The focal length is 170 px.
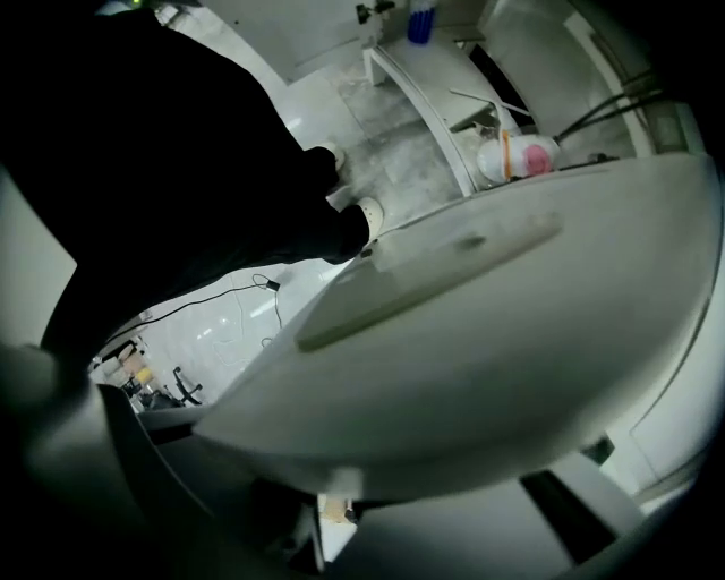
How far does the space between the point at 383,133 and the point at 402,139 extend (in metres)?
0.074

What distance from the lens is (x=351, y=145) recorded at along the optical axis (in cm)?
51.2

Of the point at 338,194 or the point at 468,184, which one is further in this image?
the point at 338,194

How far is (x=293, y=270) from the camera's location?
70.5 cm

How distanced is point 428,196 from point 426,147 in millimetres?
182

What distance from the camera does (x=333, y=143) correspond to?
49.3 cm

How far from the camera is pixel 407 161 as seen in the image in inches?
19.92

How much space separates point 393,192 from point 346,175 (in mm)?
185

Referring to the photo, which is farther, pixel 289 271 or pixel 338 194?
pixel 289 271

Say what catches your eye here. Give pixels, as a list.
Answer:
- pink-capped bottle (515, 158)
- cable (225, 292)

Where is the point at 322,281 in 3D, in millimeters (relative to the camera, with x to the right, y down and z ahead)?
(-155, -43, 696)

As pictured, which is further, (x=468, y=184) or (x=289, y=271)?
(x=289, y=271)

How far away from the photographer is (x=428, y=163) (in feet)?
1.629

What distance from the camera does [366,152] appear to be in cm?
51.5

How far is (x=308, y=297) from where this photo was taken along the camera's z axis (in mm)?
725

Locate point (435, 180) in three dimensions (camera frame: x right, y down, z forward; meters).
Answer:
(0.267, -0.393, 0.514)

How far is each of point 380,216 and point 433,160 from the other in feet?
0.942

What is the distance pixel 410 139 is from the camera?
475mm
